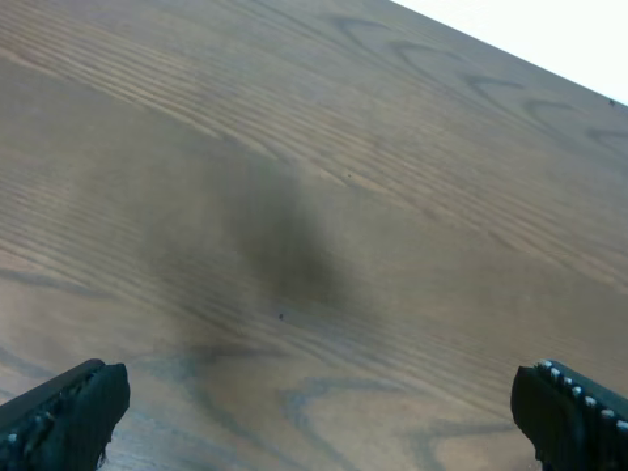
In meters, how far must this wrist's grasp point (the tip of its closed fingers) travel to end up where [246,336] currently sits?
0.259

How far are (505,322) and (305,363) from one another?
0.207m

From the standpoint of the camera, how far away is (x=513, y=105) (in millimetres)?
571

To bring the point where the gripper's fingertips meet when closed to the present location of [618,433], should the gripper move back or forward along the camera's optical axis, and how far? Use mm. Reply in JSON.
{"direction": "back", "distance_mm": 29}

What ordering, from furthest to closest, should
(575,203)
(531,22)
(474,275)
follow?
(531,22) > (575,203) > (474,275)

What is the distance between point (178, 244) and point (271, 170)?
4.62 inches

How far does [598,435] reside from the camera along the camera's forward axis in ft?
0.227

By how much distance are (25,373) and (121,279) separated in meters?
0.088

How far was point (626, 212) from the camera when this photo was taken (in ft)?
1.748

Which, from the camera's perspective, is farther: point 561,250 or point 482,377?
point 561,250

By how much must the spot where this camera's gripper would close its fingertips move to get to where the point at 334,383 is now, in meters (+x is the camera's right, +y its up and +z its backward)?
(0.015, -0.087, -0.249)

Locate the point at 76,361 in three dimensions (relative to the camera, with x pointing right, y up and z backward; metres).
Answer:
(-0.170, -0.090, -0.305)

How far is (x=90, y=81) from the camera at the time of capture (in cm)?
41.6

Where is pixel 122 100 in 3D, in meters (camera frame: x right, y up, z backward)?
(-0.186, 0.132, -0.416)

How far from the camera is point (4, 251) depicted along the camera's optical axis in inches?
12.85

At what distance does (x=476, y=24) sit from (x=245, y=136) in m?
0.404

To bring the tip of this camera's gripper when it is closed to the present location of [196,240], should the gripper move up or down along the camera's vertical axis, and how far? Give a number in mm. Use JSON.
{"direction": "up", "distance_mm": 30}

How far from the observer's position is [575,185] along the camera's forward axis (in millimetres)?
530

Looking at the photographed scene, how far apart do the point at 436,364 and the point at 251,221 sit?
0.686ft

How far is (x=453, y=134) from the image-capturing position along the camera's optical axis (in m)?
0.515

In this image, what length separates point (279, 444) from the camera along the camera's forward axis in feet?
1.031

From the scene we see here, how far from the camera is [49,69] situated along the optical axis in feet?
1.347

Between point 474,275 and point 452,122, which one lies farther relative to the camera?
point 452,122

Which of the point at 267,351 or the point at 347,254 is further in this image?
the point at 347,254

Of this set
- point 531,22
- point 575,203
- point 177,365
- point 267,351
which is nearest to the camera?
point 177,365

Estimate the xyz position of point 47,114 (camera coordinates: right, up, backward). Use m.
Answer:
(-0.241, 0.110, -0.388)
